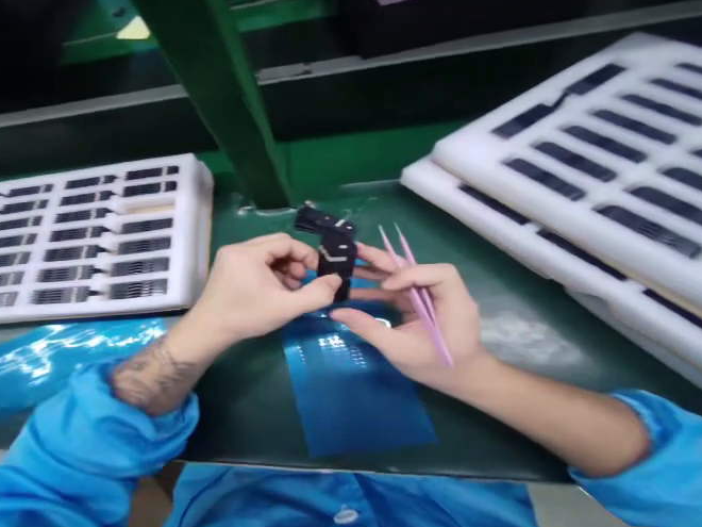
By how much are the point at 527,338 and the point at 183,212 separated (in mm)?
387

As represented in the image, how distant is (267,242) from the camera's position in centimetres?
24.2

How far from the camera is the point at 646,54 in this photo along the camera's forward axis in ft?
1.26

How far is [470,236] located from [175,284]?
0.33 m

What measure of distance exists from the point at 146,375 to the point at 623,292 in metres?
0.38

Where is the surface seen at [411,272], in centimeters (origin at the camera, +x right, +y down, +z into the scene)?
(3.7, 0.7, 23.5)

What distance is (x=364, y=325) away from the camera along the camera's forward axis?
24.6 centimetres

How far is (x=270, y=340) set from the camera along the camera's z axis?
13.78 inches

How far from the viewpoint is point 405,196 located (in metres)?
0.42

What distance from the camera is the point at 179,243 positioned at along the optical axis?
0.33m

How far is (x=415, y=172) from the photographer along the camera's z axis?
36.8cm

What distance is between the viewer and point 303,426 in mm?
312

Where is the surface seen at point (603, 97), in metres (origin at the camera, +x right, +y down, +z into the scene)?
(0.225, -0.204, 0.363)

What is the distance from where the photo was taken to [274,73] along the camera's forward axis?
53.8cm

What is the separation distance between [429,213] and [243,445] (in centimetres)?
37.5

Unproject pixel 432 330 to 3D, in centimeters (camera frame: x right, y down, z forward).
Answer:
(5.0, 5.8, 24.2)
